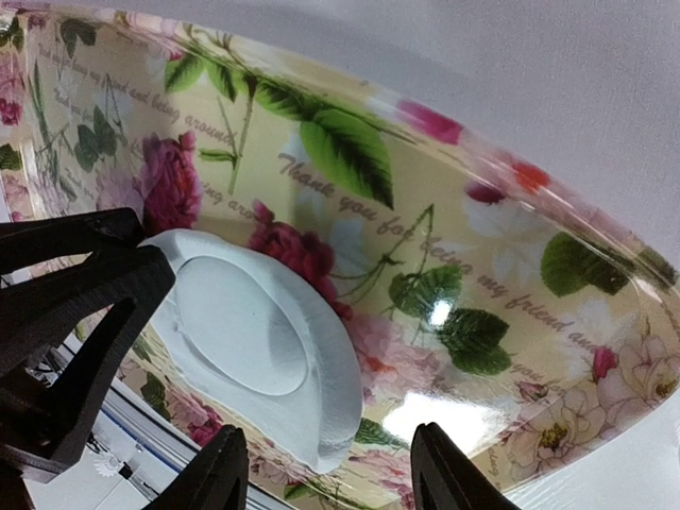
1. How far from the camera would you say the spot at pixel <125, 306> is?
About 9.6 centimeters.
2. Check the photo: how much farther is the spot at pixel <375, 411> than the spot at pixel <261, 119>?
About 3.4 centimeters.
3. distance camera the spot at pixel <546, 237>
About 6.3 centimeters.
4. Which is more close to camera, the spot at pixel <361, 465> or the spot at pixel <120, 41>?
The spot at pixel <120, 41>.
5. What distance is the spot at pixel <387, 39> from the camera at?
About 6.1 centimeters.
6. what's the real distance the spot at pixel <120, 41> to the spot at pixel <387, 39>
About 8.2 centimeters.
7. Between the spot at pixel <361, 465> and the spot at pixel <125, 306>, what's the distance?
About 11.2 centimeters.
